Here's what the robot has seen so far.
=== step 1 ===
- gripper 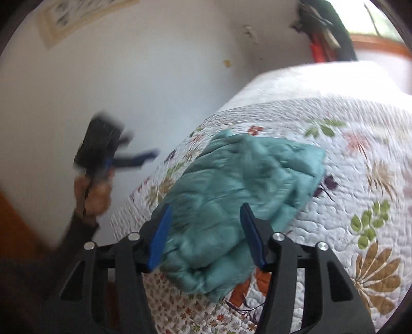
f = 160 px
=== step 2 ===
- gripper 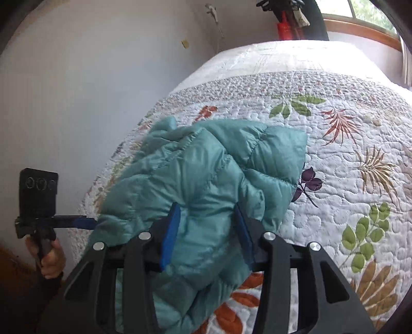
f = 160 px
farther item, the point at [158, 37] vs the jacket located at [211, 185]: point at [158, 37]
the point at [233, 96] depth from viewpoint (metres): 0.43
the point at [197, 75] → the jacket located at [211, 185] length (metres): 0.81
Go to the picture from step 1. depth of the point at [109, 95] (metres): 0.83
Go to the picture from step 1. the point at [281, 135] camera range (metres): 0.41
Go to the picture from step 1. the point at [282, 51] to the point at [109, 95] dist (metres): 1.74
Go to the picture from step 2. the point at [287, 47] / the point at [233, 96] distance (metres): 0.59
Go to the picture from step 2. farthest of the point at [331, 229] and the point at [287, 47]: point at [287, 47]
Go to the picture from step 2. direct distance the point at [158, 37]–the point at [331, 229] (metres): 1.49
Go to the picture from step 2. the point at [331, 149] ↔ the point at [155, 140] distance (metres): 0.28
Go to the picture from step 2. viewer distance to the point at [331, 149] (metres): 0.20
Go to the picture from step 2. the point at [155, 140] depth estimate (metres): 0.24
